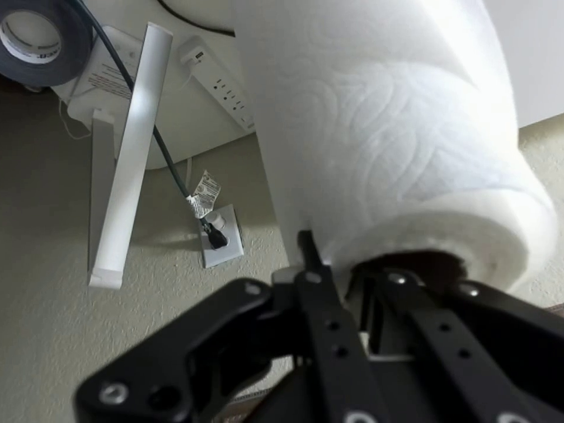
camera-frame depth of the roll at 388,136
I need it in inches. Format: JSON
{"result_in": 5.2}
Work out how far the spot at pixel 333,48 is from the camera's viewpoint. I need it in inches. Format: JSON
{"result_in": 5.8}
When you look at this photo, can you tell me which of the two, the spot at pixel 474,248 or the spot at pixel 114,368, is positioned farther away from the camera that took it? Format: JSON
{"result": "spot at pixel 474,248"}
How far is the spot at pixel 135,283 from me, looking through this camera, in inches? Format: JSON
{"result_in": 28.8}
